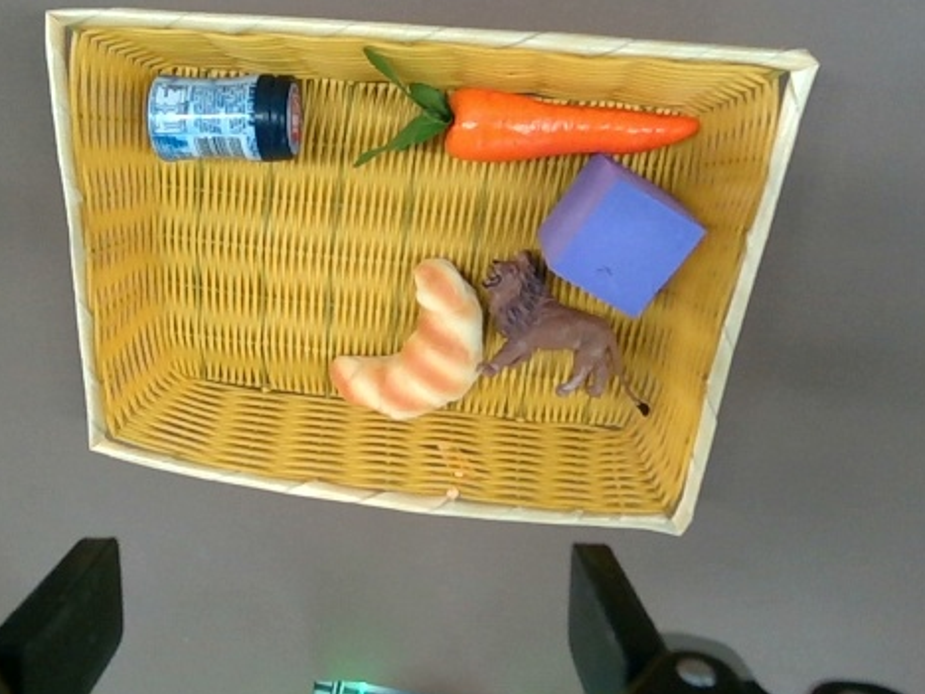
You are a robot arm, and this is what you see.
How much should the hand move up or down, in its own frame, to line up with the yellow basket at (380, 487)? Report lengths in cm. down 11.0 cm
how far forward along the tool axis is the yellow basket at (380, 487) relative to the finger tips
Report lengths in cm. 31.7 cm
